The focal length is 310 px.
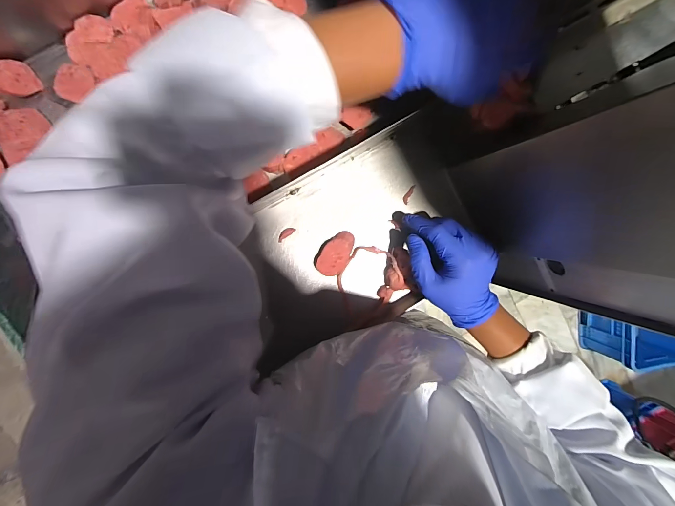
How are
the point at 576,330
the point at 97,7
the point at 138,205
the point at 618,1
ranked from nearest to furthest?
1. the point at 138,205
2. the point at 97,7
3. the point at 618,1
4. the point at 576,330

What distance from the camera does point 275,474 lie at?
0.132 meters

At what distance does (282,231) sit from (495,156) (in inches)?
10.79

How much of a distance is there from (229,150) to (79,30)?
0.906 feet

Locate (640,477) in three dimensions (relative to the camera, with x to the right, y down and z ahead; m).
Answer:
(0.268, 0.199, 0.272)

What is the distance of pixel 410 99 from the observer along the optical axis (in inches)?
13.90

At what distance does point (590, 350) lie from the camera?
58.38 inches

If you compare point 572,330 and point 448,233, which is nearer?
point 448,233

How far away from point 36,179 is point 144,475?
0.145 metres

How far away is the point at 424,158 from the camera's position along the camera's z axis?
37.3 cm

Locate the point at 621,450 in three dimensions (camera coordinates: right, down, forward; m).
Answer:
(0.263, 0.183, 0.285)

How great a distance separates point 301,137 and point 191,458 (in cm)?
19.5

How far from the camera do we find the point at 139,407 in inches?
5.03

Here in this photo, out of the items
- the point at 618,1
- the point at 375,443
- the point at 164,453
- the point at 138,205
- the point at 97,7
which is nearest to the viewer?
the point at 164,453

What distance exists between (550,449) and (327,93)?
1.069 ft

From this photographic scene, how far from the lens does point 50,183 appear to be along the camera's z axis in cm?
15.3

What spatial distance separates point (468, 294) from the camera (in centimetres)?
32.9

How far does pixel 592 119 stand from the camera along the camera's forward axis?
31.3cm

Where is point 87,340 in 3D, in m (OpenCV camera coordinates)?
(-0.109, 0.038, 0.133)

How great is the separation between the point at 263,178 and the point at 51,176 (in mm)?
207

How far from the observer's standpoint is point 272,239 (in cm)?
36.9

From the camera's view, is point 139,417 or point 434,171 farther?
point 434,171

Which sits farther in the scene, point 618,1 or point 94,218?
point 618,1
